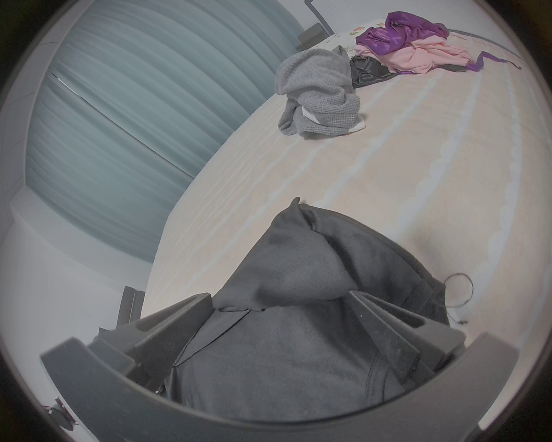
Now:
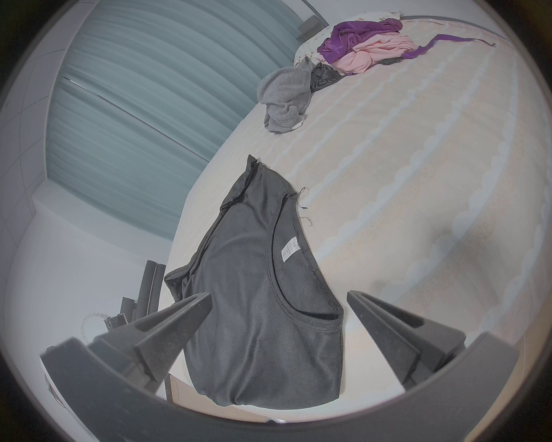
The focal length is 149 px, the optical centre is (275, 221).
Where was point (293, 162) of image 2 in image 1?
[393, 195]
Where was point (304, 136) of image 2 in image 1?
[389, 145]
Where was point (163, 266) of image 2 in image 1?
[142, 292]
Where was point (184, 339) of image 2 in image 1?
on the gripper
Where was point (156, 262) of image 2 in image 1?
[135, 289]
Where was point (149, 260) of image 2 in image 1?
[127, 286]
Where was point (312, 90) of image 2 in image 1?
[354, 85]
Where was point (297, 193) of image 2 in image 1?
[439, 280]
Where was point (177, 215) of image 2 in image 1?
[158, 237]
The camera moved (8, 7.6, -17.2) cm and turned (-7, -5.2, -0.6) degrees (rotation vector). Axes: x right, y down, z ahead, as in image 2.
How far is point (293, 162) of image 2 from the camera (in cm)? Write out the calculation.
Match in image 1: (393, 195)
Lens distortion: too large to triangulate
Depth ~ 26.8 cm
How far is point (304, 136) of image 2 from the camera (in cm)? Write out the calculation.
Match in image 1: (389, 145)
Lens distortion: too large to triangulate
Depth ~ 28.0 cm
